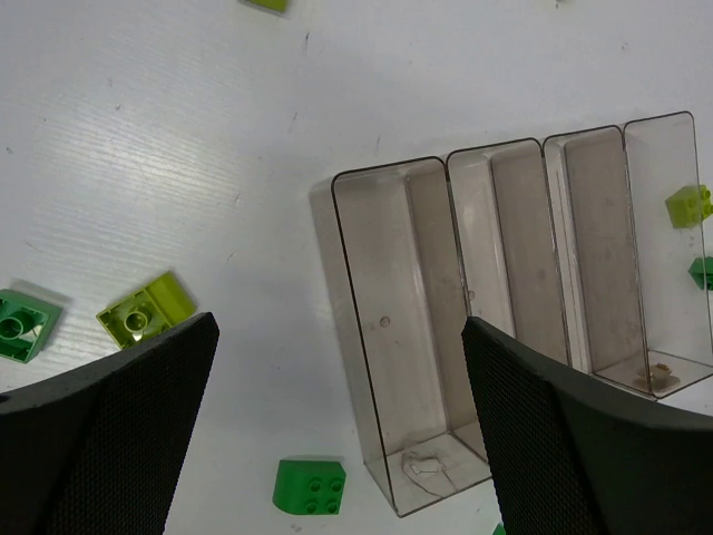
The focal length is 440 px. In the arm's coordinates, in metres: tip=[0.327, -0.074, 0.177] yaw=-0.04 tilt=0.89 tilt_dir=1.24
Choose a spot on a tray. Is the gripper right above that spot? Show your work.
Tray: pixel (390, 334)
Going straight down, the gripper lands at: (269, 285)
Offset right in the picture ≈ 0.094 m
Offset up in the picture ≈ -0.039 m
Picture right, in the arm's axes = (cos(yaw), sin(yaw)) = (cos(-0.04), sin(-0.04)) = (0.999, -0.040)
Picture up, in the arm's axes = (-sin(yaw), cos(yaw)) = (0.040, 0.999)
Move = offset right × picture right + offset up × picture up = 0.094 × (0.999, -0.040) + (-0.039) × (0.040, 0.999) = (0.092, -0.043) m
Goal = tip + move = (0.327, -0.074) + (0.092, -0.043) = (0.419, -0.117) m
Length of the move = √(0.092² + (-0.043)²) = 0.102 m
Lined up (within 0.02 m)? 0.102 ≥ 0.02, so no
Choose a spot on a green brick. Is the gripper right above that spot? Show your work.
Green brick: pixel (309, 487)
Going straight down, the gripper lands at: (269, 285)
Offset right in the picture ≈ 0.026 m
Offset up in the picture ≈ -0.142 m
Picture right, in the arm's axes = (cos(yaw), sin(yaw)) = (cos(-0.04), sin(-0.04)) = (0.999, -0.040)
Picture up, in the arm's axes = (-sin(yaw), cos(yaw)) = (0.040, 0.999)
Move = offset right × picture right + offset up × picture up = 0.026 × (0.999, -0.040) + (-0.142) × (0.040, 0.999) = (0.020, -0.143) m
Goal = tip + move = (0.327, -0.074) + (0.020, -0.143) = (0.347, -0.217) m
Length of the move = √(0.020² + (-0.143)²) = 0.144 m
Lined up (within 0.02 m)? 0.144 ≥ 0.02, so no
